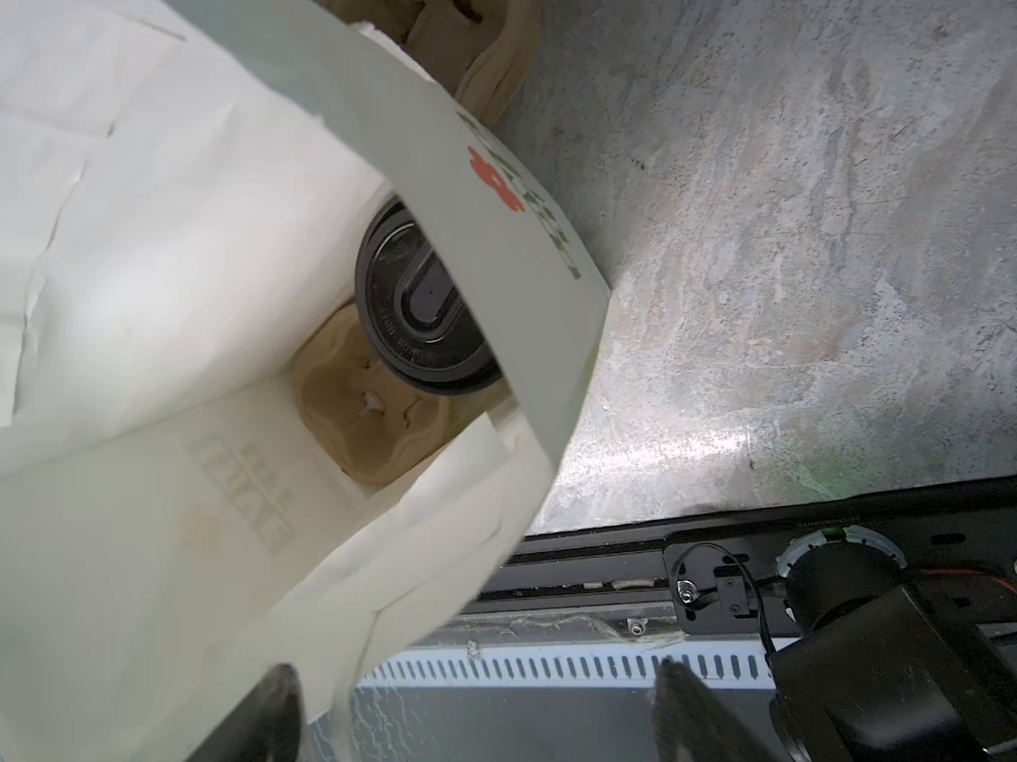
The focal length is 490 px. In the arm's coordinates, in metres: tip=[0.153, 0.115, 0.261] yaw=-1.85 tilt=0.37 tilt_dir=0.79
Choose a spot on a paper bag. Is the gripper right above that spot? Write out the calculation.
Paper bag: at (83, 199)
Spot straight below the gripper: (596, 384)
Error right in the image: about -0.122 m
Error up in the image: about 0.091 m
Image right, in the arm's axes = (cos(yaw), sin(yaw)) = (cos(-1.85), sin(-1.85)) = (-0.276, -0.961)
Image up, in the arm's axes = (-sin(yaw), cos(yaw)) = (0.961, -0.276)
Move = error right * image right + error up * image up = -0.122 * (-0.276, -0.961) + 0.091 * (0.961, -0.276) = (0.121, 0.092) m
Target = tip + move = (0.153, 0.115) + (0.121, 0.092) = (0.274, 0.207) m
Length of the move = sqrt(0.121^2 + 0.092^2) = 0.152 m
Lined up (within 0.02 m)? 0.152 >= 0.02, so no
